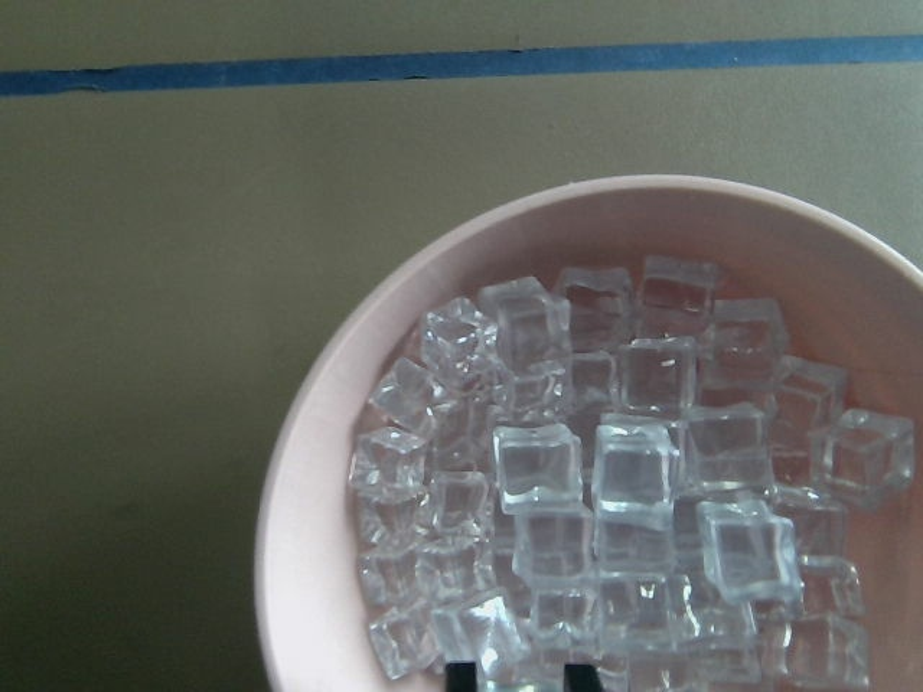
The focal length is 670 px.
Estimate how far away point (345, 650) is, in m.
0.20
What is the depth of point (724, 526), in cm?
19.9
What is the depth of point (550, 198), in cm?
16.5
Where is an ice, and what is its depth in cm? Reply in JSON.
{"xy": [863, 457], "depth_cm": 20.5}
